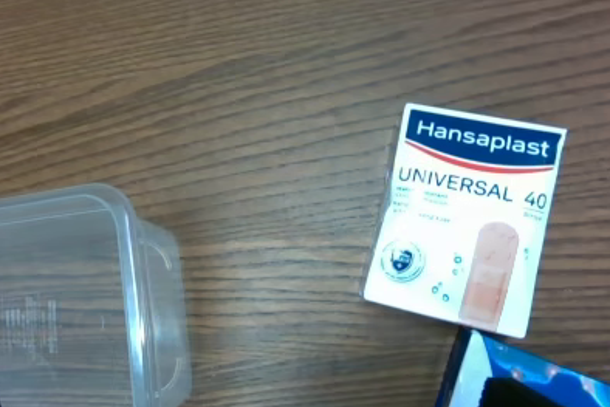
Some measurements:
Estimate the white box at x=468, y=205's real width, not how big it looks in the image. 0.076 m
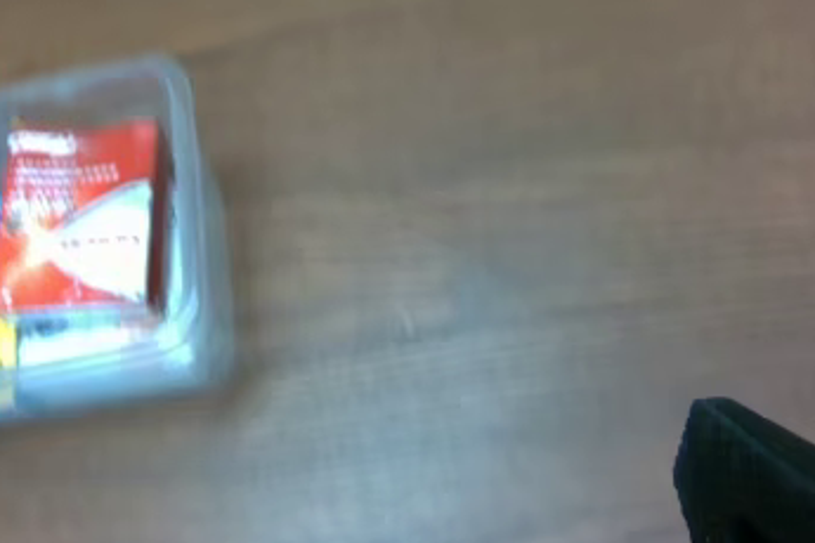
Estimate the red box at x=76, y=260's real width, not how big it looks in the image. 0.071 m
